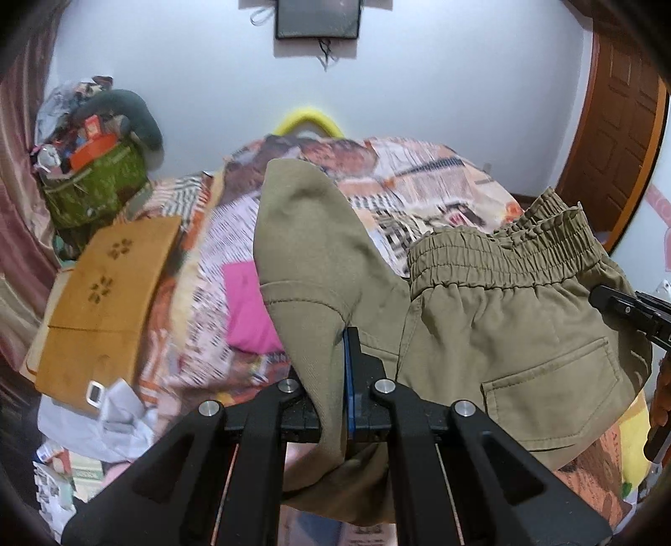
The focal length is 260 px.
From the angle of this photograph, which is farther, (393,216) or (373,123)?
(373,123)

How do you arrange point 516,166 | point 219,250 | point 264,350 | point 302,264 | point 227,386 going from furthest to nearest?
point 516,166, point 219,250, point 264,350, point 227,386, point 302,264

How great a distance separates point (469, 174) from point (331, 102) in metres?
0.95

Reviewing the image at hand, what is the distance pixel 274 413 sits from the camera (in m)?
0.06

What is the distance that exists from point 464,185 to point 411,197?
0.486 ft

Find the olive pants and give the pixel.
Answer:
(503, 335)

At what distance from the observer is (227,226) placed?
0.49m

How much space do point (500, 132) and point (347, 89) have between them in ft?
3.69

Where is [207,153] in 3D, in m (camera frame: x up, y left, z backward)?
(0.670, 0.734, -1.228)

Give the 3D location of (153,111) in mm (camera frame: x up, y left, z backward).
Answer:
(880, 1014, -951)

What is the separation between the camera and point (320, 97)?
3.715 ft

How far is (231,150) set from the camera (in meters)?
1.25

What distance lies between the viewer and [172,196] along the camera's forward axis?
0.69 metres

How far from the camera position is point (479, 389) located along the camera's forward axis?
11.3 cm

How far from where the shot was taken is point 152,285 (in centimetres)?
41.7

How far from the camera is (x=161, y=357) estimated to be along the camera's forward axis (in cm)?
35.1

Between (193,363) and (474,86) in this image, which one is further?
(474,86)

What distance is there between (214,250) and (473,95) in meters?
1.66
